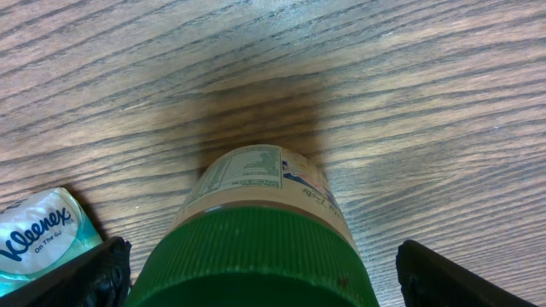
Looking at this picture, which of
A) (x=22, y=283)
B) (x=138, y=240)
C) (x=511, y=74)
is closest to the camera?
(x=22, y=283)

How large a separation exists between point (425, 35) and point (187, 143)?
11.6 cm

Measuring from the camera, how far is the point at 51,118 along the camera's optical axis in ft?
0.418

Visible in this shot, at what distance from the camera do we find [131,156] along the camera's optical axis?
0.436 feet

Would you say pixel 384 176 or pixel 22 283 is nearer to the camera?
pixel 22 283

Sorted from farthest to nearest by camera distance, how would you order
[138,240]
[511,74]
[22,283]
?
1. [138,240]
2. [511,74]
3. [22,283]

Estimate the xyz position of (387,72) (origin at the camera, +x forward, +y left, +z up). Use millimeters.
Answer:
(121, -52, 35)

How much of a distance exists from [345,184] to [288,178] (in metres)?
0.051

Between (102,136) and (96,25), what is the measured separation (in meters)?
0.049

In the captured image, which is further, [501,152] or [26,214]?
[501,152]

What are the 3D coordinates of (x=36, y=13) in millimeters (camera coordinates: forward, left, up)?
(114, 98, 58)

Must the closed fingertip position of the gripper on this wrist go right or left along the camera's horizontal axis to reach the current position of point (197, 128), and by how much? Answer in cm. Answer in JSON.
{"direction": "left", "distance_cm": 3.4}

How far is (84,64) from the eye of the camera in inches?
4.74

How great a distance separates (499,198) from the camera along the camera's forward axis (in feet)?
0.456

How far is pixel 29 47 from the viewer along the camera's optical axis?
118mm

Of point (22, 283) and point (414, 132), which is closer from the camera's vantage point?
point (22, 283)

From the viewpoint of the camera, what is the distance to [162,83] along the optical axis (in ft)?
0.403

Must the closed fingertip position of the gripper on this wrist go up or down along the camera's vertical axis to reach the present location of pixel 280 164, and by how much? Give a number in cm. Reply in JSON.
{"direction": "up", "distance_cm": 3.0}

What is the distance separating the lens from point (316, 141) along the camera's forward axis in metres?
0.131

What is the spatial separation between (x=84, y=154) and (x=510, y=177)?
210 mm

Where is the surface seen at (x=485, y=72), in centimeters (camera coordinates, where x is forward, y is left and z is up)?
(12.1, -9.6, 3.5)

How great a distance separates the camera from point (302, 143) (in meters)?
0.131

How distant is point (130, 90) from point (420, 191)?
0.147 m

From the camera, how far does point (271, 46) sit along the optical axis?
11.8cm

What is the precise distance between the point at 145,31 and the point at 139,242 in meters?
0.106

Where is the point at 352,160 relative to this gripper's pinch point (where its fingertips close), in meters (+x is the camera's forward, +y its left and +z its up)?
(0.039, -0.040, 0.031)

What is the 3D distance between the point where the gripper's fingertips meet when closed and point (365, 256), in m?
0.078
